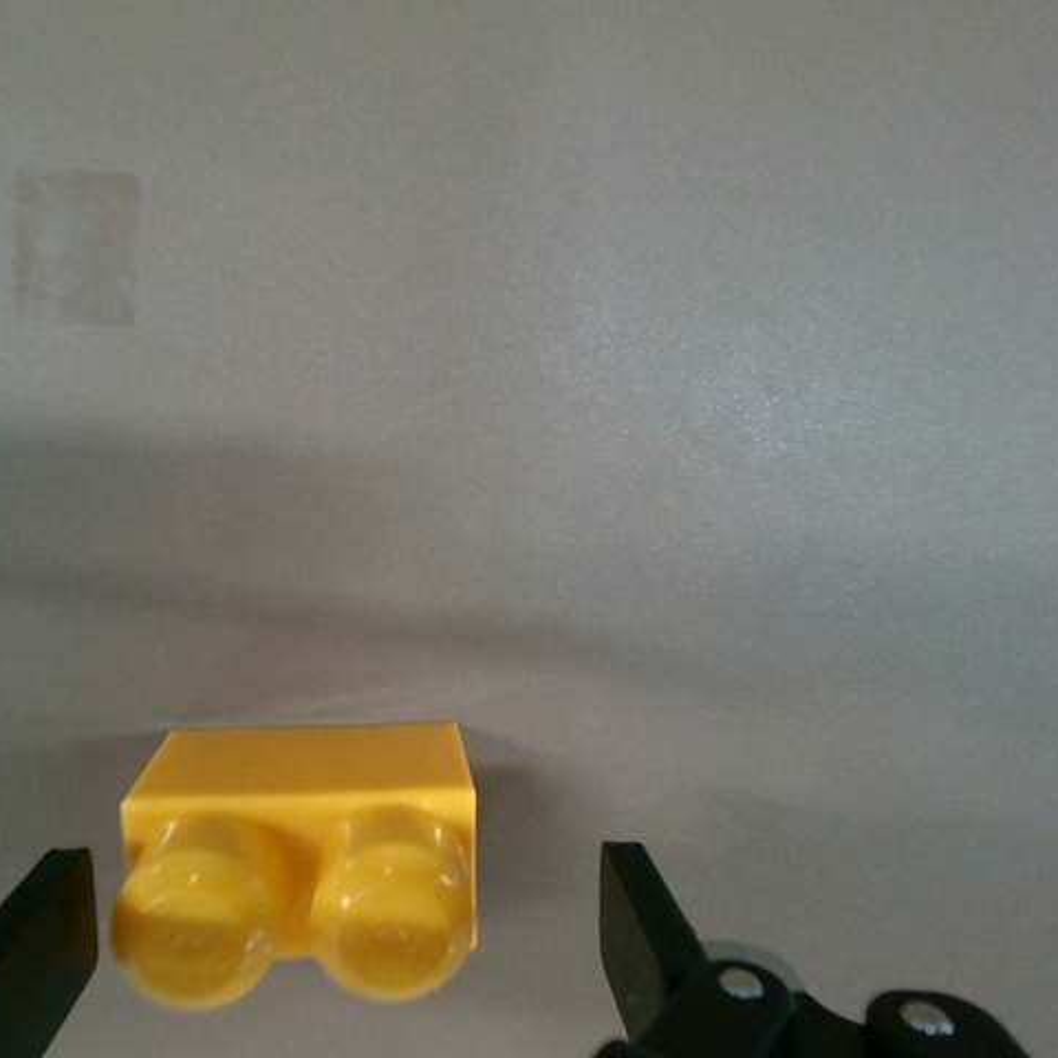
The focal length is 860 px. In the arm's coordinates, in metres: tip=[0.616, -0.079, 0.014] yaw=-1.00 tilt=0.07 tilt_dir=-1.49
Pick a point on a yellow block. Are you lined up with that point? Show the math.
Yellow block: at (300, 867)
Spot straight below the gripper: (352, 861)
Offset right in the picture ≈ -0.008 m
Offset up in the picture ≈ 0.008 m
Picture right, in the arm's axes = (cos(yaw), sin(yaw)) = (cos(-1.00), sin(-1.00)) = (0.540, -0.841)
Picture up, in the arm's axes = (-sin(yaw), cos(yaw)) = (0.841, 0.540)
Move = offset right × picture right + offset up × picture up = -0.008 × (0.540, -0.841) + 0.008 × (0.841, 0.540) = (0.002, 0.011) m
Goal = tip + move = (0.616, -0.079) + (0.002, 0.011) = (0.618, -0.068) m
Distance to move = √(0.002² + 0.011²) = 0.011 m
Lined up (within 0.02 m)? 0.011 < 0.02, so yes
